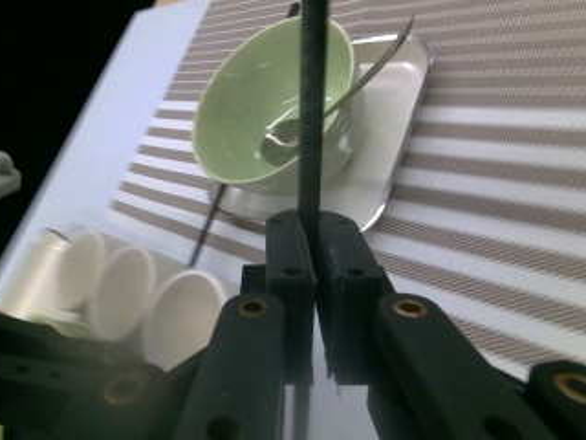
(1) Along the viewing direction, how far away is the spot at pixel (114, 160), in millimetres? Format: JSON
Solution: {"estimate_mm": 448}
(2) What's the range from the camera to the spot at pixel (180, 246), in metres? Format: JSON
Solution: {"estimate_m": 0.338}
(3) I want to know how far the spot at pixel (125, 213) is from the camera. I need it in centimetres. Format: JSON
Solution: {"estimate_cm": 39.8}
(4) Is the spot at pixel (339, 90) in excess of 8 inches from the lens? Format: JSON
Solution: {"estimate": true}
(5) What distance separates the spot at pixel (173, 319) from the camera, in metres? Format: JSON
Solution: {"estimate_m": 0.241}
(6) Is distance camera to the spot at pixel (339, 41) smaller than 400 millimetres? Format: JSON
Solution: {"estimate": true}
